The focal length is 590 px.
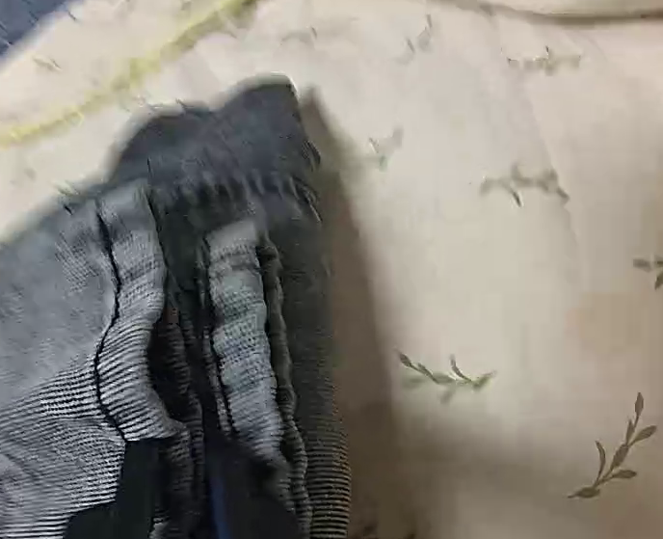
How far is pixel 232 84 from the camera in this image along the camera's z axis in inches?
9.72

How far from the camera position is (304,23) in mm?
245

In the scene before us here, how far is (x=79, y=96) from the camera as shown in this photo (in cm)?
30.8

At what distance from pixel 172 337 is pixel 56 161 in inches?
8.49

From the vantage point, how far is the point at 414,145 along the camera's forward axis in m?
0.193

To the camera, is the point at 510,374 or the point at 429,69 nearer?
the point at 510,374

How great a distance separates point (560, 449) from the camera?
0.448 feet

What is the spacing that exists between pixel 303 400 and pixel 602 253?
9.0 cm

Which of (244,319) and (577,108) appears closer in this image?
(244,319)

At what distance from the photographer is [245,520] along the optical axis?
3.46 inches

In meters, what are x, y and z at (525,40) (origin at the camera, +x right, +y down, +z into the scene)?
(0.071, -0.078, 0.188)

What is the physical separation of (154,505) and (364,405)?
8.3cm

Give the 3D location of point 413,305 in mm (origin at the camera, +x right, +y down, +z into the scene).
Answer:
(24, 10, 171)

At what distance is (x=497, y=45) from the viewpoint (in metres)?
0.193

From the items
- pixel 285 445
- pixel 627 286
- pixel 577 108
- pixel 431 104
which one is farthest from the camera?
pixel 431 104

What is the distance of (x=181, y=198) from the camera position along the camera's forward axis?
0.156 metres

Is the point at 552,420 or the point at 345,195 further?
the point at 345,195

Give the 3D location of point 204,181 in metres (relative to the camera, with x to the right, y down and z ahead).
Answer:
(-0.035, -0.025, 0.162)

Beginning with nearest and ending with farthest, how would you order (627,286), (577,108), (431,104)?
1. (627,286)
2. (577,108)
3. (431,104)

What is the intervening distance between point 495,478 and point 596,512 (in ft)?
0.095

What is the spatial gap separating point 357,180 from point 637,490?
5.04 inches

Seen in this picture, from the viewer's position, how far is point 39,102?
32.4 cm

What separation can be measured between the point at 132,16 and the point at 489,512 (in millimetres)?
294
